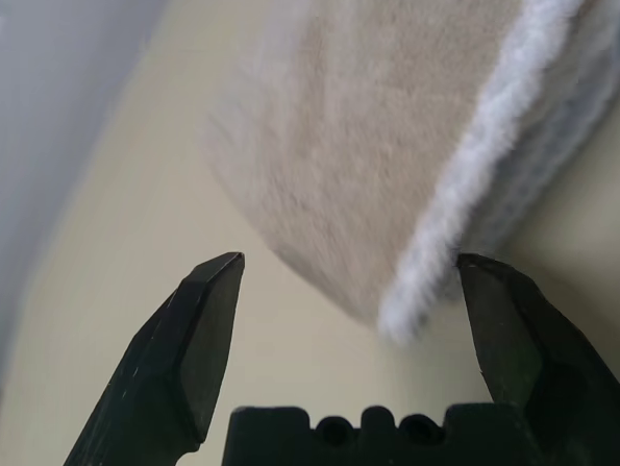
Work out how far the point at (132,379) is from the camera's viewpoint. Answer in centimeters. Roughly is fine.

about 7 centimeters

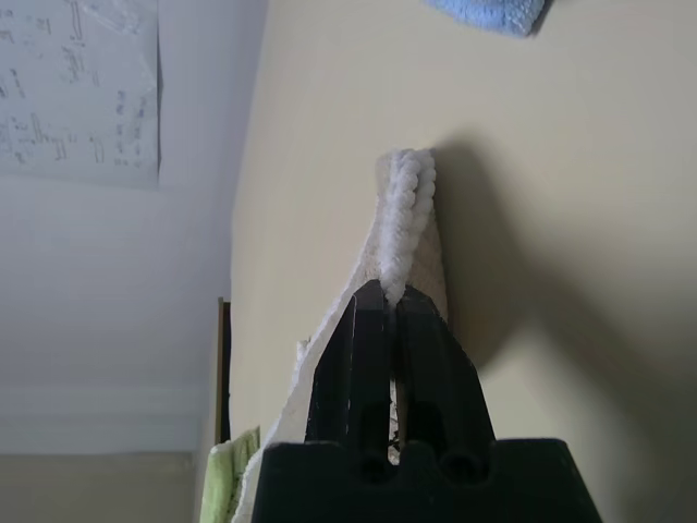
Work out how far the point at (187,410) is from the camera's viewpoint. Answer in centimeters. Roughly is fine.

about 269 centimeters

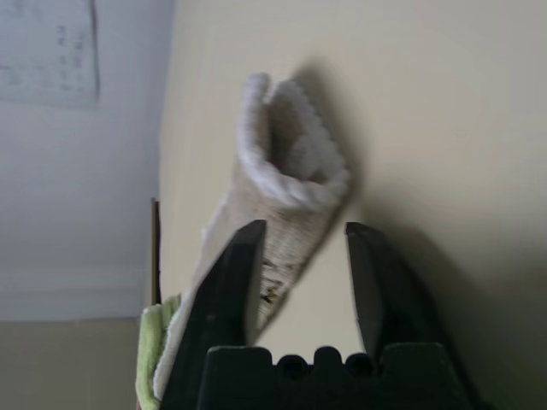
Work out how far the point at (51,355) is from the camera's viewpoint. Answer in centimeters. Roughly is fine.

about 237 centimeters

